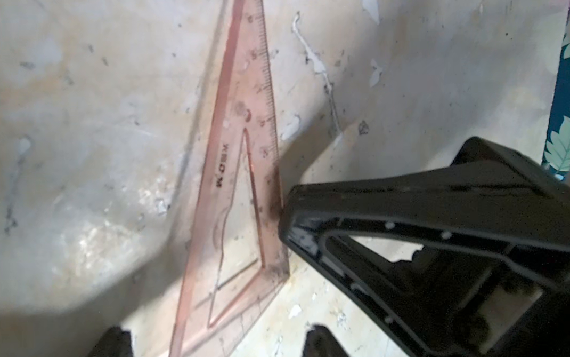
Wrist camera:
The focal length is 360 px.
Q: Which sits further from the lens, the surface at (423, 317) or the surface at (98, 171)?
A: surface at (423, 317)
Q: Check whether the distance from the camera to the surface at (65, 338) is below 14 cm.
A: Yes
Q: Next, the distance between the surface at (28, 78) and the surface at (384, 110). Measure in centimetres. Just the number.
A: 15.4
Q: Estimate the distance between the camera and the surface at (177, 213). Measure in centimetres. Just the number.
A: 10.1
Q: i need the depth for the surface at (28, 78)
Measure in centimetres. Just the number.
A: 6.3
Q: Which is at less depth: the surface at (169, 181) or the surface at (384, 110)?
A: surface at (169, 181)
